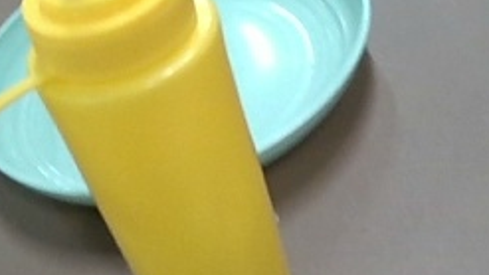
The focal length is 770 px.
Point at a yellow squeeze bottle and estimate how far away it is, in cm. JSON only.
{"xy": [127, 60], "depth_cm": 16.2}
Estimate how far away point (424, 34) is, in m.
0.36
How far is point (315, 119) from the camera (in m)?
0.31
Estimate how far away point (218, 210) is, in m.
0.20
